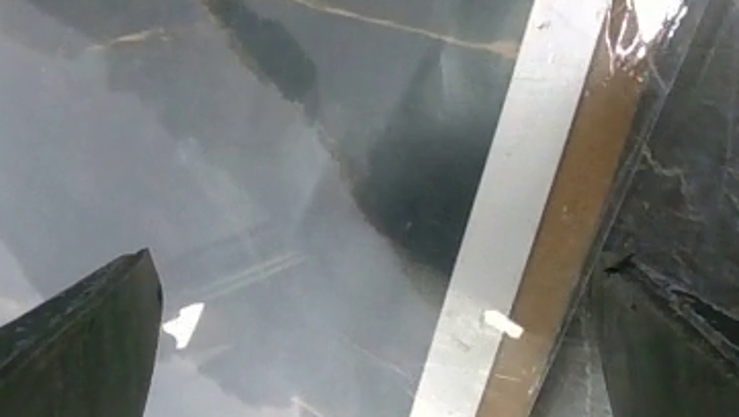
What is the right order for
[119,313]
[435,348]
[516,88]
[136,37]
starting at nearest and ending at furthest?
1. [119,313]
2. [516,88]
3. [435,348]
4. [136,37]

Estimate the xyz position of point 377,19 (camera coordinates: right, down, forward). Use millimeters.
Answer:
(2, -35, 164)

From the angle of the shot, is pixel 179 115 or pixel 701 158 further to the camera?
pixel 179 115

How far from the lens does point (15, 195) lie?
226 millimetres

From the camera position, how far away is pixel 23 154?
0.220 meters

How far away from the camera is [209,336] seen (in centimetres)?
20.3

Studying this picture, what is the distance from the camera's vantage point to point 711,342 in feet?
0.331

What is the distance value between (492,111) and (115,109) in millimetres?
91

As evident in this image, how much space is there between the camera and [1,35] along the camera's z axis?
21.5cm

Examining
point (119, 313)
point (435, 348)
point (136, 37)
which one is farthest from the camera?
point (136, 37)

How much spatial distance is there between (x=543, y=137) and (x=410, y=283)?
0.040m

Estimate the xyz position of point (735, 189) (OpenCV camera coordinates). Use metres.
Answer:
(0.058, -0.003, 0.138)

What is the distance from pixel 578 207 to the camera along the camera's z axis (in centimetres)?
15.2

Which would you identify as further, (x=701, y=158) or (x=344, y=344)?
(x=344, y=344)

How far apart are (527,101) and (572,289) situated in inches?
1.35

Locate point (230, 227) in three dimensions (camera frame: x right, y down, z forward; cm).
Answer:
(-3.0, 0.4, 19.3)

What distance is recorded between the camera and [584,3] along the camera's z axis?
14.4cm

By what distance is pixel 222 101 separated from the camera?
0.611 ft

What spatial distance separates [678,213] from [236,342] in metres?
0.102

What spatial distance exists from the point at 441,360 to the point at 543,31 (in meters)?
0.066

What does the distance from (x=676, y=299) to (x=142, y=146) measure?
12.6 cm

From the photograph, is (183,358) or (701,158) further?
(183,358)

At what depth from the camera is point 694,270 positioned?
145 millimetres
